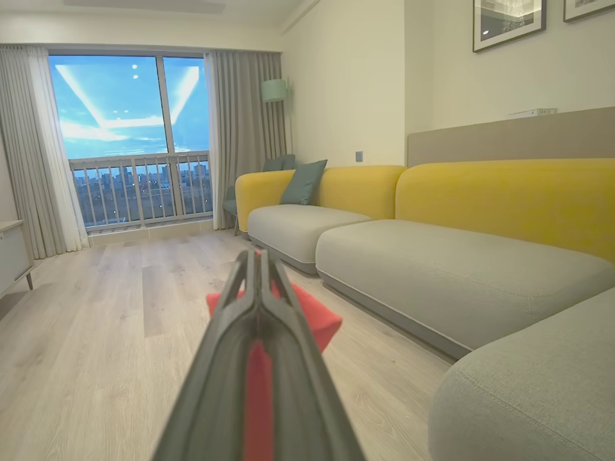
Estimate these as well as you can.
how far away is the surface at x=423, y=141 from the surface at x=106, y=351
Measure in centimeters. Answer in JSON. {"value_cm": 221.7}
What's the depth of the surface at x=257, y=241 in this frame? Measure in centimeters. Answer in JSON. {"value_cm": 274.0}
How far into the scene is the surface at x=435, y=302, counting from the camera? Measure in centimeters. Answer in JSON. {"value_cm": 118.2}
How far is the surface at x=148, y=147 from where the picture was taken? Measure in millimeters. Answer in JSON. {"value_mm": 3378}
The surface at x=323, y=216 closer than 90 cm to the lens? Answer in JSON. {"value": false}
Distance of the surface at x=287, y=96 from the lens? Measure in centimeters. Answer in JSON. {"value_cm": 384.8}
